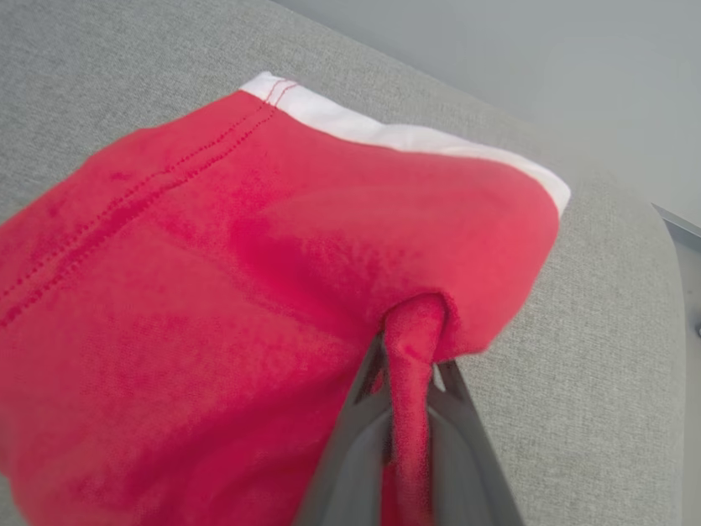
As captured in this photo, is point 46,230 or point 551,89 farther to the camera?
point 551,89

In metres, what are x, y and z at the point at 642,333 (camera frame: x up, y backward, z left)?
(-0.043, -0.236, -0.180)

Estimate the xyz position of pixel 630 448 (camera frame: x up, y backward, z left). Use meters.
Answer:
(-0.101, -0.207, -0.152)

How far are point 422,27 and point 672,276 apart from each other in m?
0.43

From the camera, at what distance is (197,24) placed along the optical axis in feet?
0.73

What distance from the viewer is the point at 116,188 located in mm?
166

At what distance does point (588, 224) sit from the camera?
253 mm

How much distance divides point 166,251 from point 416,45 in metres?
0.52

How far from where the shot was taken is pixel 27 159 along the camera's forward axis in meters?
0.17

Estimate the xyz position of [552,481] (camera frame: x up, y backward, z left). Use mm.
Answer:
(-108, -192, -99)

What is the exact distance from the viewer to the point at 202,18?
0.742ft

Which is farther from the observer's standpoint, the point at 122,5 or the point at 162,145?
the point at 122,5

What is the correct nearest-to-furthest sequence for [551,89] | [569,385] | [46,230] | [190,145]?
1. [46,230]
2. [190,145]
3. [569,385]
4. [551,89]

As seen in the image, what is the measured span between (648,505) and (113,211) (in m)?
0.29

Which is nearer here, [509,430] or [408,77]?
[509,430]

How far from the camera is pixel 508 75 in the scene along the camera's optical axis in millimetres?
534

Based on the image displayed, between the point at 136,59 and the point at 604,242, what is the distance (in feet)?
0.92

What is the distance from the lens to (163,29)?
21.6 centimetres

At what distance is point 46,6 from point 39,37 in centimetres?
2.0

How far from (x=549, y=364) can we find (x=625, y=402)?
53mm

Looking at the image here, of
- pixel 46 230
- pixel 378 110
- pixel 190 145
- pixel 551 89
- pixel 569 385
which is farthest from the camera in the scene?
pixel 551 89

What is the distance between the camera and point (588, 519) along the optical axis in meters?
0.19

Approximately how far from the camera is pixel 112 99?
0.634ft
